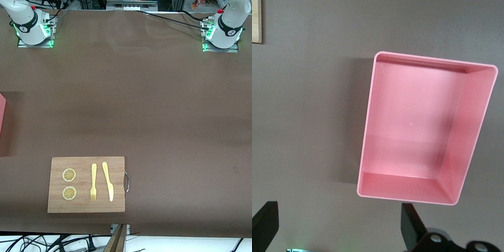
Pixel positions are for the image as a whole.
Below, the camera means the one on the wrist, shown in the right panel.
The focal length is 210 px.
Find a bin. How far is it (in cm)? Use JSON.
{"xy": [367, 156], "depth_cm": 56.2}
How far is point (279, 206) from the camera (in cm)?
61.5
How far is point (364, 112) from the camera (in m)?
0.525
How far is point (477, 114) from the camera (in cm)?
44.2
